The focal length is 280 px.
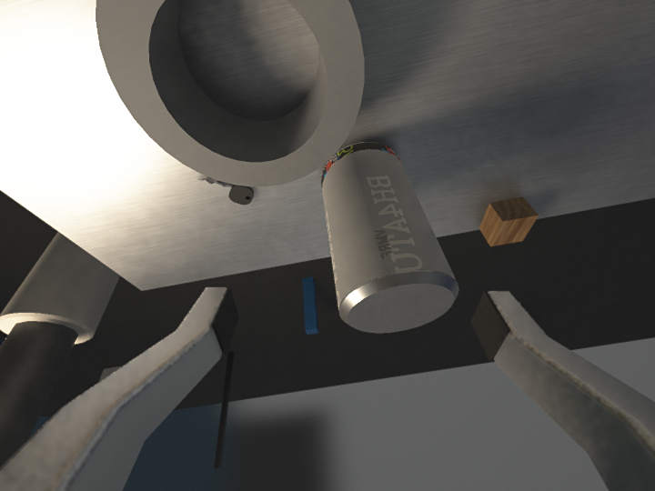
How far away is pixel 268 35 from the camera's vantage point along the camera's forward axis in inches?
5.93

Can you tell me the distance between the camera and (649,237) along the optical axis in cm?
186.4

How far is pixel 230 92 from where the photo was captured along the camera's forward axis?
0.558ft

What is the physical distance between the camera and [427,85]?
0.586ft

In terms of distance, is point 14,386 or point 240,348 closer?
point 14,386

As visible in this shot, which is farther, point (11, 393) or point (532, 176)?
point (11, 393)

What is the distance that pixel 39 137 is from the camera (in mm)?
180

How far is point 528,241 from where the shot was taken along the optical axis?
5.748 feet

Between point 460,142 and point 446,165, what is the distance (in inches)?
0.81

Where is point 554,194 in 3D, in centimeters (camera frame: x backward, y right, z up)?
(-26.9, 22.0, 5.0)

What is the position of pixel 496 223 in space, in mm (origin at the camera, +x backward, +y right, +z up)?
(-263, 161, 21)

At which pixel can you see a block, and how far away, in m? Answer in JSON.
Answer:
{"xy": [508, 221], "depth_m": 0.253}

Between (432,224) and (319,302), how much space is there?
1.872 metres

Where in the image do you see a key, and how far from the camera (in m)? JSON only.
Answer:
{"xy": [230, 191], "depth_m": 0.223}

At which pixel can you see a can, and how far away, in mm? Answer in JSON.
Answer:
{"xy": [382, 244], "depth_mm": 141}

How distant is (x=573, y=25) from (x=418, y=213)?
5.59 inches

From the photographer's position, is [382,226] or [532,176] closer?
[382,226]

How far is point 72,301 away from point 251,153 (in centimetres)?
33.6

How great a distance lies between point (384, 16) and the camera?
149 millimetres

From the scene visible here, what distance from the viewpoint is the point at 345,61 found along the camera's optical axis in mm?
121
